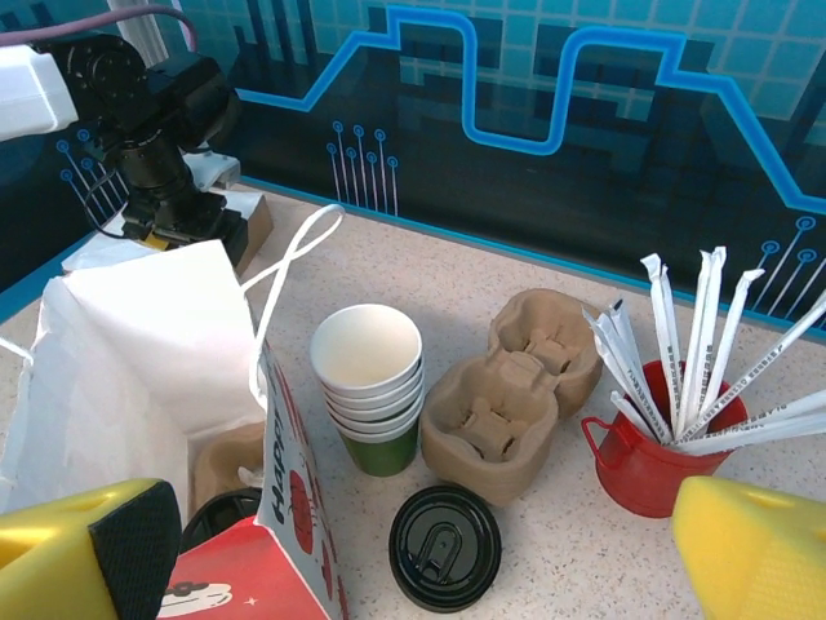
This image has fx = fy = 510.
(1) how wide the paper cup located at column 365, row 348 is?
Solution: about 8.7 centimetres
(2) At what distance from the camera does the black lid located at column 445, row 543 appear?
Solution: about 41.2 centimetres
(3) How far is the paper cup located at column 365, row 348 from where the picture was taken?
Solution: about 41.8 centimetres
